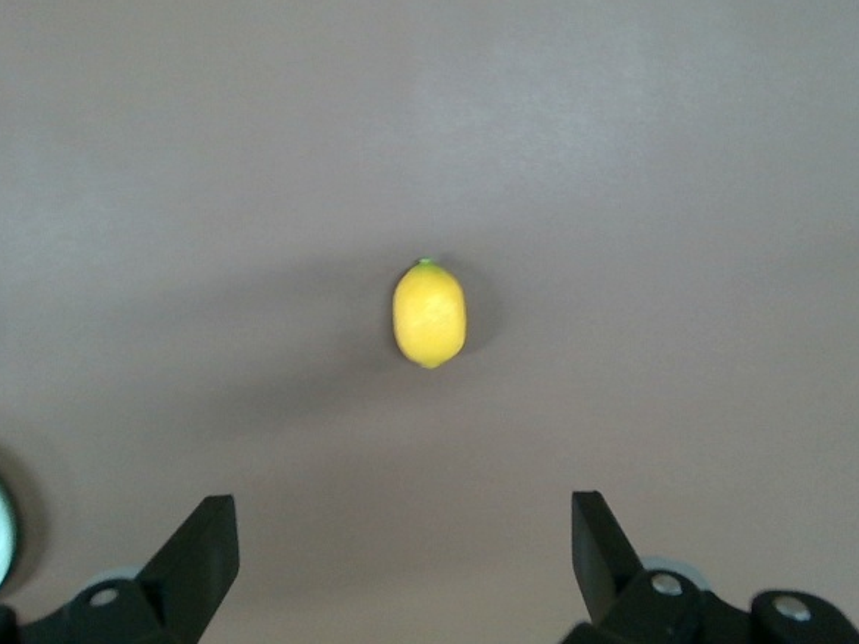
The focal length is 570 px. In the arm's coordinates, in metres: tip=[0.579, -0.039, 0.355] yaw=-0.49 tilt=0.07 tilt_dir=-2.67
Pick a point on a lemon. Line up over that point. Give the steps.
Lemon: at (428, 294)
Where the gripper would land: (440, 302)
Offset right in the picture ≈ -0.010 m
Offset up in the picture ≈ 0.006 m
Picture right, in the arm's axes = (cos(yaw), sin(yaw)) = (cos(-0.49), sin(-0.49)) = (0.882, -0.471)
Picture up, in the arm's axes = (-sin(yaw), cos(yaw)) = (0.471, 0.882)
Move = offset right * picture right + offset up * picture up = -0.010 * (0.882, -0.471) + 0.006 * (0.471, 0.882) = (-0.006, 0.010) m
Target = tip + move = (0.579, -0.039) + (-0.006, 0.010) = (0.573, -0.029) m
Length of the move = sqrt((-0.006)^2 + 0.010^2) = 0.012 m
Lined up already (within 0.02 m)? 0.012 < 0.02, so yes
